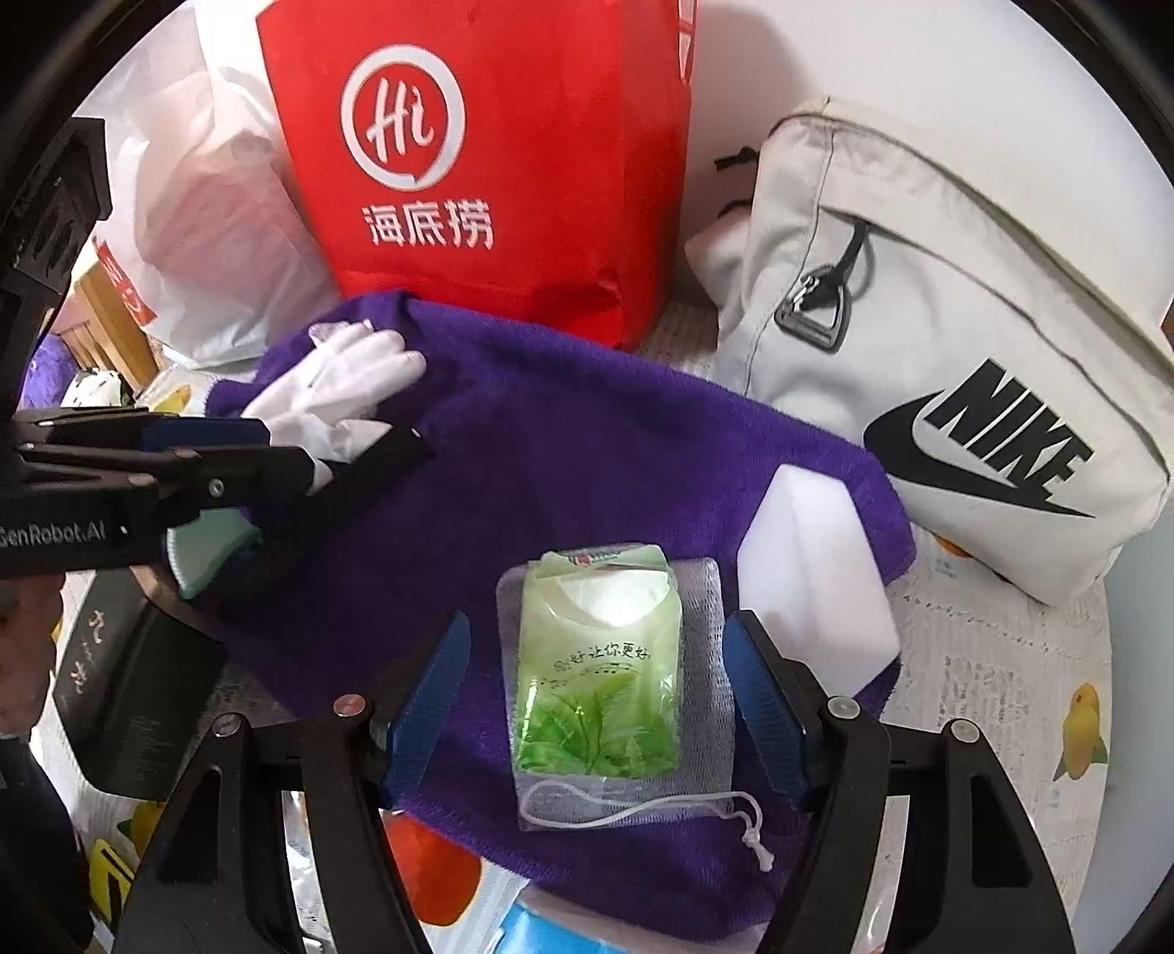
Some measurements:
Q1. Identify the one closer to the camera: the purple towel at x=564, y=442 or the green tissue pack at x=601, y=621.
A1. I'd say the green tissue pack.

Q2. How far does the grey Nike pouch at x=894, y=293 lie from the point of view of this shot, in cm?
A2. Roughly 14.6 centimeters from the viewpoint.

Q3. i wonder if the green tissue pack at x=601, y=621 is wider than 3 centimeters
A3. yes

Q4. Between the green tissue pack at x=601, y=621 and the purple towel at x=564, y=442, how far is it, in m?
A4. Looks like 0.108 meters.

